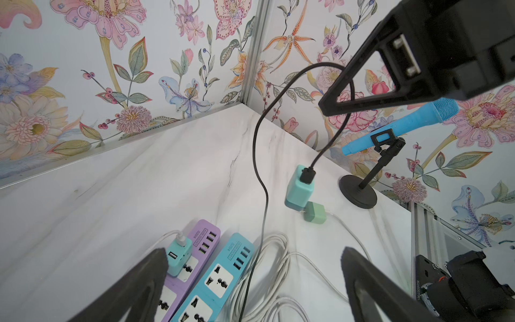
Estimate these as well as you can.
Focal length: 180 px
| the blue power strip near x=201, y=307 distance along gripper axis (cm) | 7.2 |
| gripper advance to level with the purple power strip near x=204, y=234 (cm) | 16.9 |
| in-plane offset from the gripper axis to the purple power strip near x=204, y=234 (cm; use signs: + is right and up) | -9.1, -17.4 |
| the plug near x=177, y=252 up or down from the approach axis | down |
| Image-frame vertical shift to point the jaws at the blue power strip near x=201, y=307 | down |
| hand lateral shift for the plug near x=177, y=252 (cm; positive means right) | -10.9 |
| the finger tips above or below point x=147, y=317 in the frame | above |
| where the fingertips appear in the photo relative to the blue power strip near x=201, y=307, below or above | above |
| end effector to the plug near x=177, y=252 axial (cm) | 10.8 |
